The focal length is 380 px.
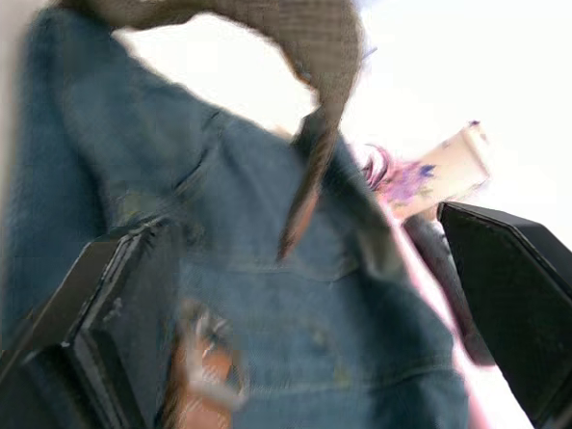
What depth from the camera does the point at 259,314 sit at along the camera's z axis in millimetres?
222

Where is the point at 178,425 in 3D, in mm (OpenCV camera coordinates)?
(-35, 69, 124)

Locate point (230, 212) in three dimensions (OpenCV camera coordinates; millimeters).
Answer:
(-37, -1, 252)

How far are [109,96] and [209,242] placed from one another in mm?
95

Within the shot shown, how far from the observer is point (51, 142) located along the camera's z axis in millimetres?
163

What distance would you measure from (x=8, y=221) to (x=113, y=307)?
4.28 inches

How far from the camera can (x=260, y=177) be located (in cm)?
31.6

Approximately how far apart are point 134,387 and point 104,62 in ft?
0.642

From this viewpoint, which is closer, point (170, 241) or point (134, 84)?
point (170, 241)

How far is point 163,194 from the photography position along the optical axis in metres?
0.199

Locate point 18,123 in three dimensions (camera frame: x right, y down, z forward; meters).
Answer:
(-0.118, -0.040, 0.164)

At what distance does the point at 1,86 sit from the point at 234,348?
161 mm

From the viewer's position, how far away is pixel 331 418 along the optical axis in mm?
228

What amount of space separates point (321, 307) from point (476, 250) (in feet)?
0.674

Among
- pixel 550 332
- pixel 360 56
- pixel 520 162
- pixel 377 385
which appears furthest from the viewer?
pixel 520 162

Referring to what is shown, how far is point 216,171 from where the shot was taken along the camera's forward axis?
0.264 m

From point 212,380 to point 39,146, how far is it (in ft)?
0.397

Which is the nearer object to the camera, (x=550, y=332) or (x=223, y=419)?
(x=550, y=332)

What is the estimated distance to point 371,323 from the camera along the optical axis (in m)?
0.301

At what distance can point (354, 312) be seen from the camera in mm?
307

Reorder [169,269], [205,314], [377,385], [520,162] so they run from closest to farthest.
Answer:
[169,269] → [205,314] → [377,385] → [520,162]

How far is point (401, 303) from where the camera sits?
302 millimetres

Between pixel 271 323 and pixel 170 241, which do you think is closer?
pixel 170 241
